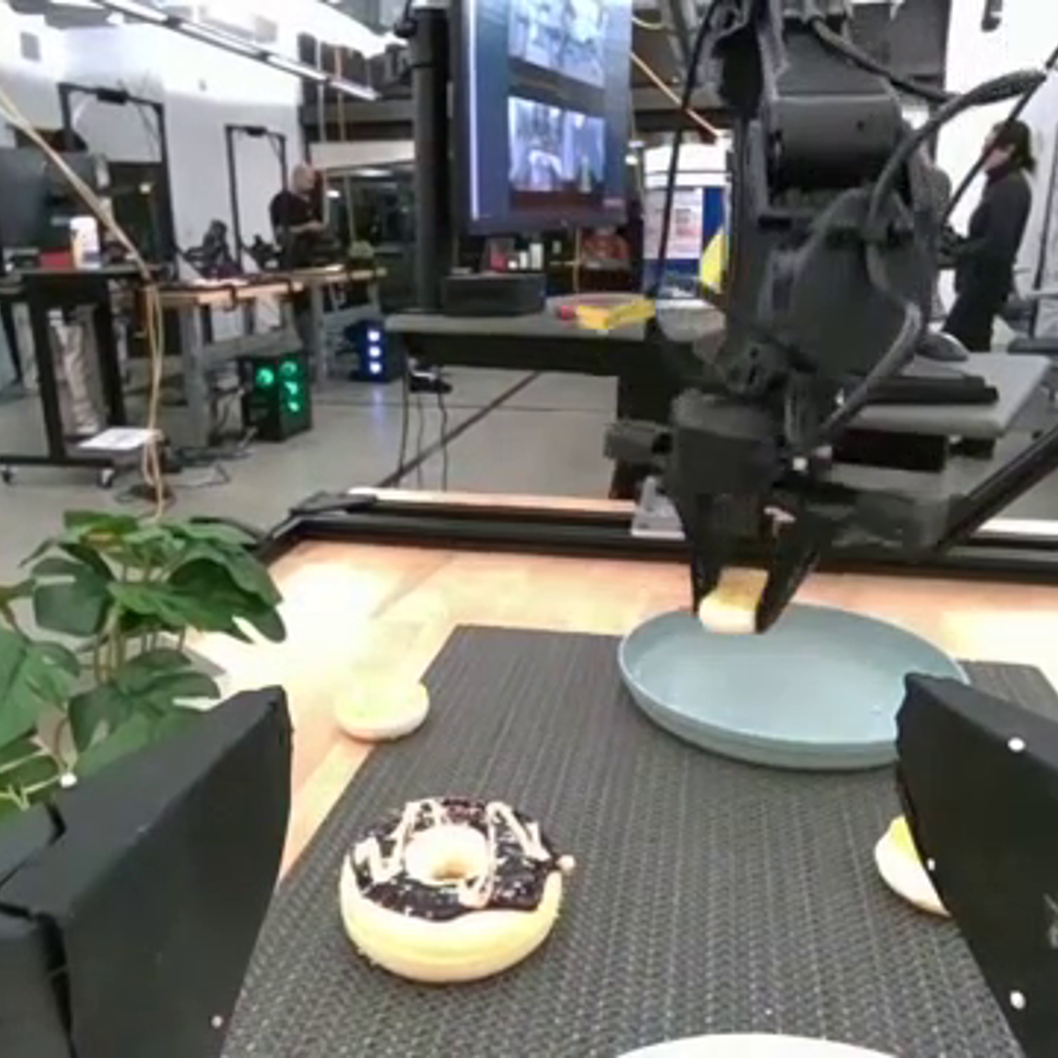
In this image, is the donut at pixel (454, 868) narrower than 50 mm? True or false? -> False.
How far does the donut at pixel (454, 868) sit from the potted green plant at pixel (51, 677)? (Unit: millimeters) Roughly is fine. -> 169 mm.
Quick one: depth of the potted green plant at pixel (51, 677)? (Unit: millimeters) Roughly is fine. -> 360 mm.
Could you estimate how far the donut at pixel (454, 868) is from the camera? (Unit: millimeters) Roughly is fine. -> 353 mm.
